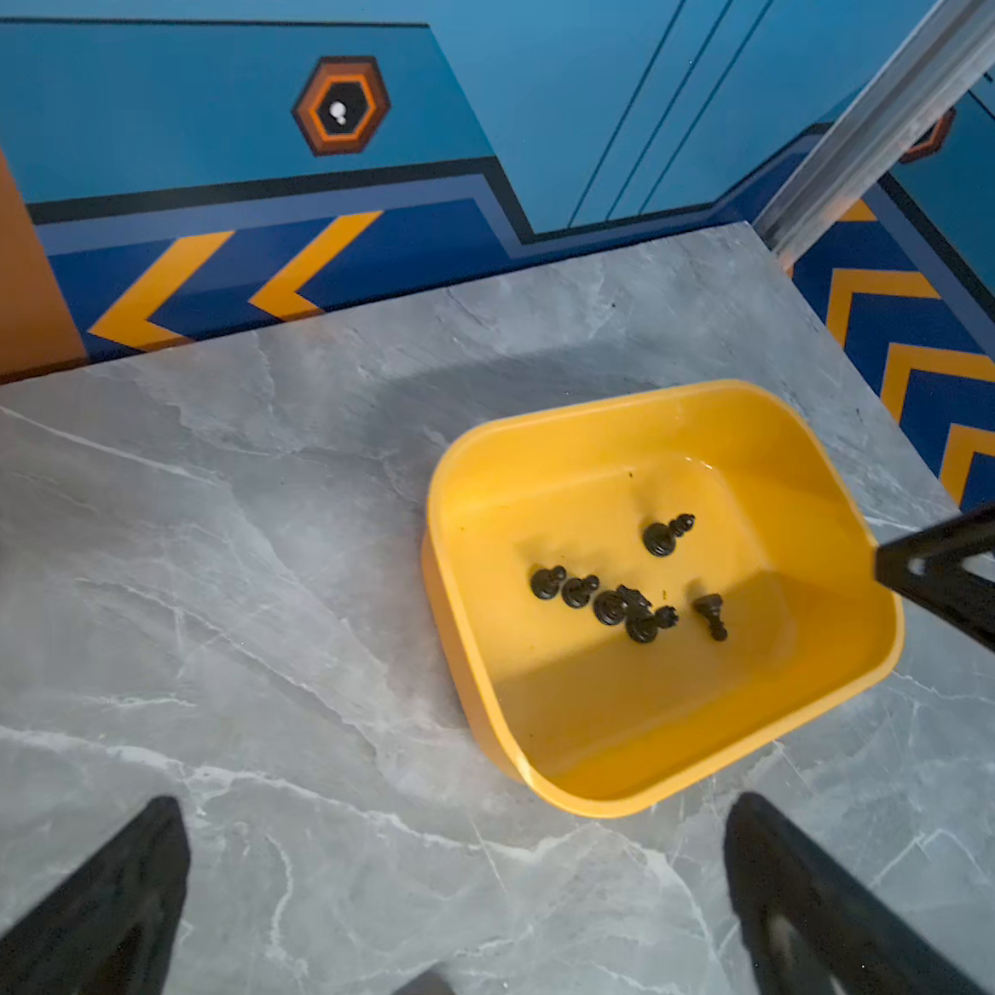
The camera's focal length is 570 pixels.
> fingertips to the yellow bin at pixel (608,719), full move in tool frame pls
right 0.079 m / down 0.139 m / forward 0.155 m
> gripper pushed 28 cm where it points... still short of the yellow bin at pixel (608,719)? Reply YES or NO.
NO
